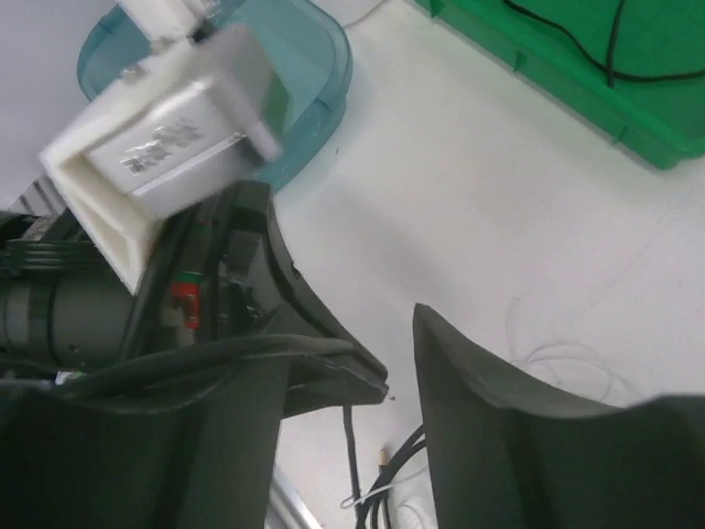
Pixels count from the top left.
Is the green tray located at (674, 110) on the gripper's right or left side?
=> right
Distance the end effector must still advance to come level with the green tray located at (674, 110) in cm?
=> 27.5
